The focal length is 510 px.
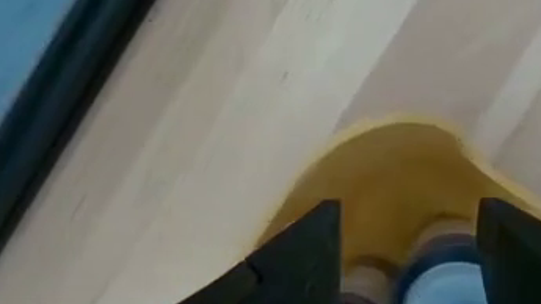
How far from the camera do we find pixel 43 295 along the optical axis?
0.829 ft

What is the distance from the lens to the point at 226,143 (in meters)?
0.228

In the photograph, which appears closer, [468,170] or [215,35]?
[468,170]

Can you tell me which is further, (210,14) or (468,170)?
(210,14)

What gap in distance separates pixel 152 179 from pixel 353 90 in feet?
0.322

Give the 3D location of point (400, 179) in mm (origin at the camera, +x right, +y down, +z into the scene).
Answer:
(53, 11, 203)

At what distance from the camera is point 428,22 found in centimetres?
20.2

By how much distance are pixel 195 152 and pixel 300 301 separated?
0.171 metres

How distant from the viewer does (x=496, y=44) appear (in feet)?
0.635

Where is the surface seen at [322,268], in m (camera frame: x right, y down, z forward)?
(0.008, 0.018, 0.078)

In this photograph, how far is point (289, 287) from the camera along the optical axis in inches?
2.64

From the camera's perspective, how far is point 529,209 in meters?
0.186

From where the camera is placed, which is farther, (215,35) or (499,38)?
(215,35)

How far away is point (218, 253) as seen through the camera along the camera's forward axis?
8.97 inches

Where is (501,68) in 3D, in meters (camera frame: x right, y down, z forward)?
(0.093, -0.034, 0.193)

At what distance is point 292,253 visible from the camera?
0.256 feet

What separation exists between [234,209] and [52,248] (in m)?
0.090

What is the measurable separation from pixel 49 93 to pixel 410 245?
0.176 m

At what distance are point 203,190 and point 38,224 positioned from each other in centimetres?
8.2

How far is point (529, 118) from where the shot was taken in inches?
7.46

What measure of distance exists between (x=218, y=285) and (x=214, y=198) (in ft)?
0.527
